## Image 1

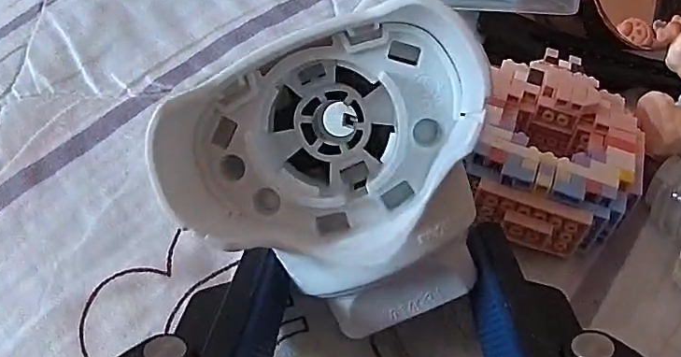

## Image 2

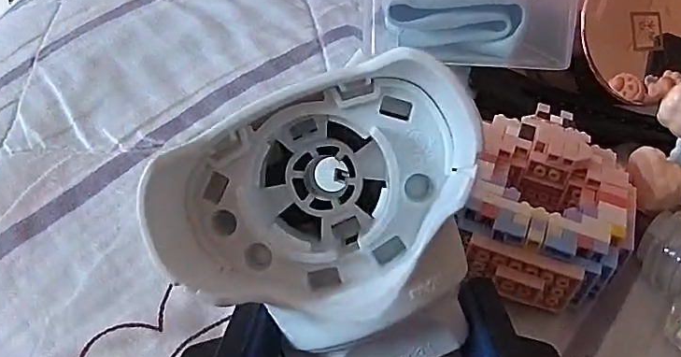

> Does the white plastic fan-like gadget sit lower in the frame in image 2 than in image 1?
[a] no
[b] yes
[b] yes
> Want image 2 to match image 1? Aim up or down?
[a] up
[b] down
[b] down
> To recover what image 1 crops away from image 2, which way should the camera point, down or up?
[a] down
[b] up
[b] up
